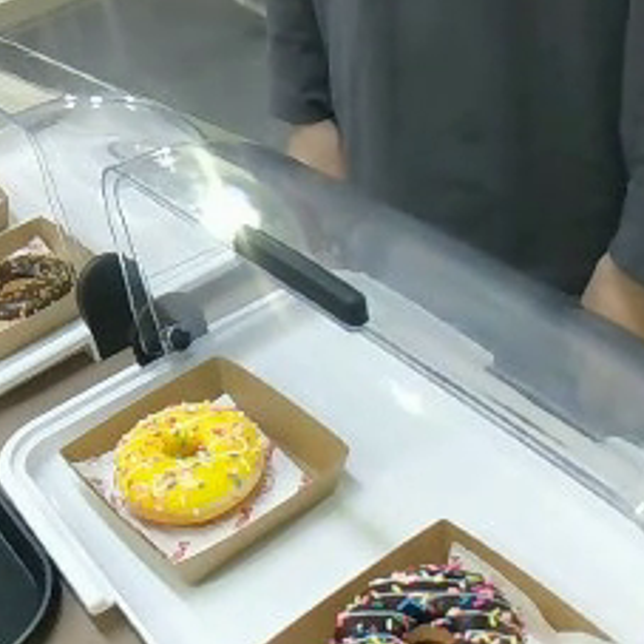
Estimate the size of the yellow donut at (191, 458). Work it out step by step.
True size: about 8.9 cm
Edges: (114, 463), (265, 463)
Size in the image = 265 - 114 = 151 px
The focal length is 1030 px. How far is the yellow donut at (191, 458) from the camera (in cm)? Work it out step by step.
Depth = focal length * true size / size in the image = 1030 * 8.9 / 151 = 60.7 cm
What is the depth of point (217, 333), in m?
0.711
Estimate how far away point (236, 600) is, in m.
0.555
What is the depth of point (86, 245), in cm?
83.9
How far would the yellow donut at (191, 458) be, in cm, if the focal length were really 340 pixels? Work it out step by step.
Depth = focal length * true size / size in the image = 340 * 8.9 / 151 = 20.0 cm
